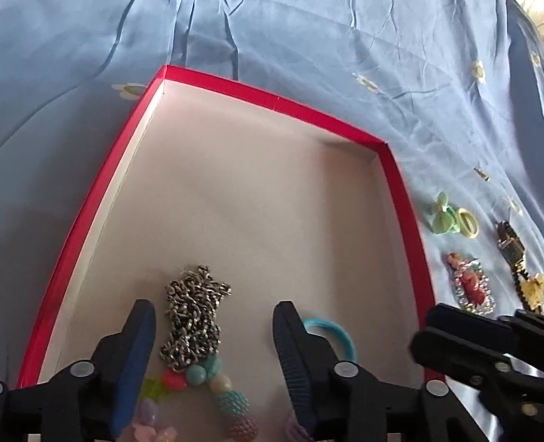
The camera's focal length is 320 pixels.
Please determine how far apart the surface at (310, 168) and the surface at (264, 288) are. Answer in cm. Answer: 11.9 centimeters
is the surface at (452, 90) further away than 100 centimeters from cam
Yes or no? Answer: no
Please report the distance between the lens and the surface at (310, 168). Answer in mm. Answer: 258 millimeters
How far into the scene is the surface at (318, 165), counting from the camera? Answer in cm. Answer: 26.4 centimeters
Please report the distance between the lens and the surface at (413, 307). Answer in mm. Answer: 202 millimeters
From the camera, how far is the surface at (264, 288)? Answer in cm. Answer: 17.8 centimeters
